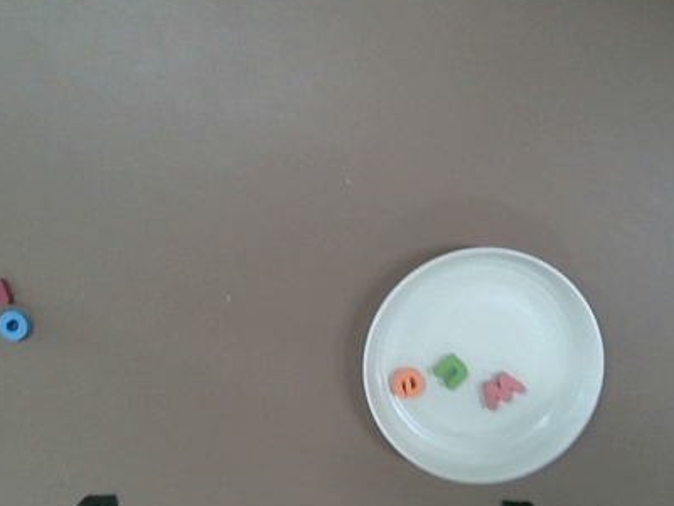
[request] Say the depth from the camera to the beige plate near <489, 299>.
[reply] The distance between the lens and the beige plate near <489, 299> is 21.4in.
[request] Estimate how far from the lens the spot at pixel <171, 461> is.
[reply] The camera is separated from the spot at pixel <171, 461> by 22.5in.
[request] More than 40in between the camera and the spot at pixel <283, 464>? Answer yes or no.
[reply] No.
